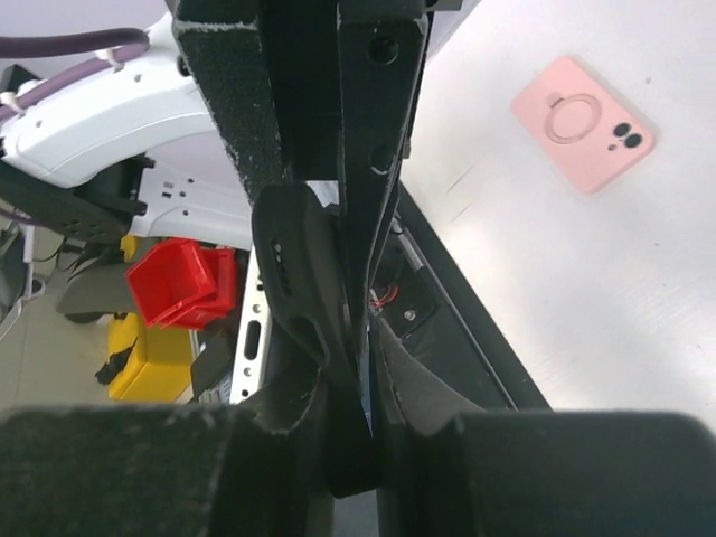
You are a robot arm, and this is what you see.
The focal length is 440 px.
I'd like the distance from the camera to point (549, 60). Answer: 509 millimetres
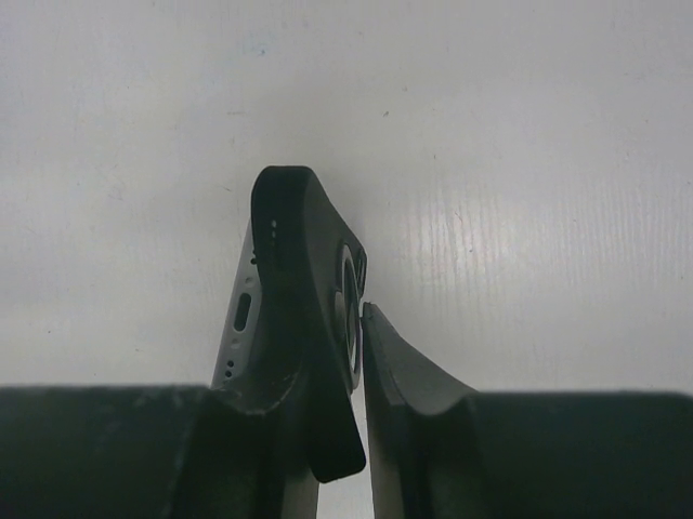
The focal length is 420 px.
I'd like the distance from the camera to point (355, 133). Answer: 231 millimetres
